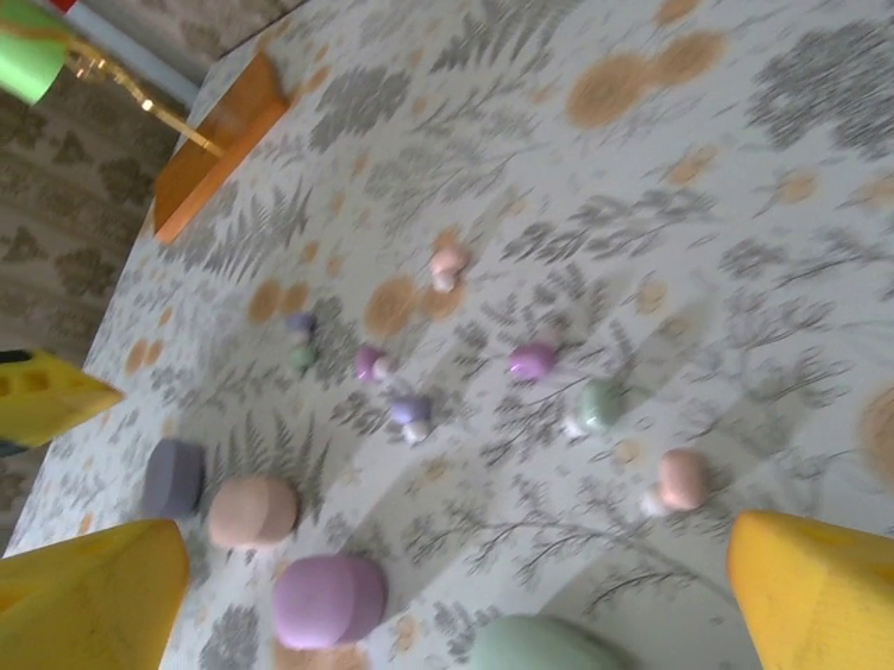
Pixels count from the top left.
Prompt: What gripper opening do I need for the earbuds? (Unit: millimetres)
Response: 21

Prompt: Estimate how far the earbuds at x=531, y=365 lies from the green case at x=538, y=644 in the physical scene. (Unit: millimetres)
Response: 110

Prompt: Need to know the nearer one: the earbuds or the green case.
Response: green case

